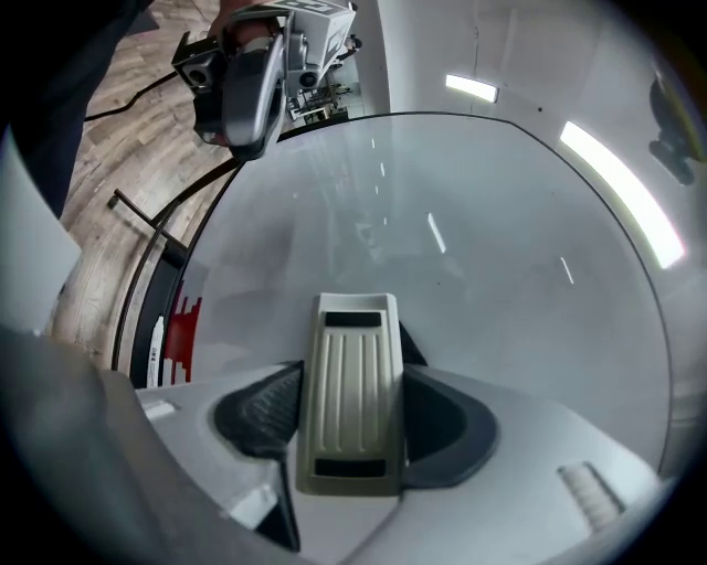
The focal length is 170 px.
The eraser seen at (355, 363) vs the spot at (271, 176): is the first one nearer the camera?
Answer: Yes
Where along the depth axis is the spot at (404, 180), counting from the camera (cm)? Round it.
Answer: 20 cm
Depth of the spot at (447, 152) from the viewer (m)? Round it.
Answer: 0.23 m
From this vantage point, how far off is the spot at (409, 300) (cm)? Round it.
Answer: 13 cm
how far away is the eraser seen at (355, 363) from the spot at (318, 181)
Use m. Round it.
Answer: 0.26 m
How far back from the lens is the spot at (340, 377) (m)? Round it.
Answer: 0.08 m
